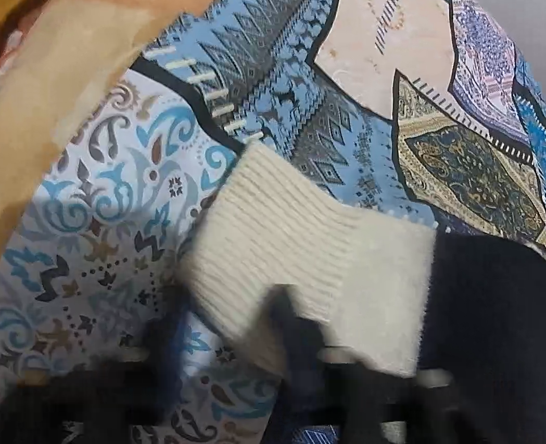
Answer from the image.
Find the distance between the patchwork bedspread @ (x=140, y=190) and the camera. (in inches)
Close to 4.0 inches.
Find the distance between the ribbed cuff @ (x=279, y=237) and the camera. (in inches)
Close to 4.5 inches.
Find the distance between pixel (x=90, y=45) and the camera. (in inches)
Close to 5.0 inches.
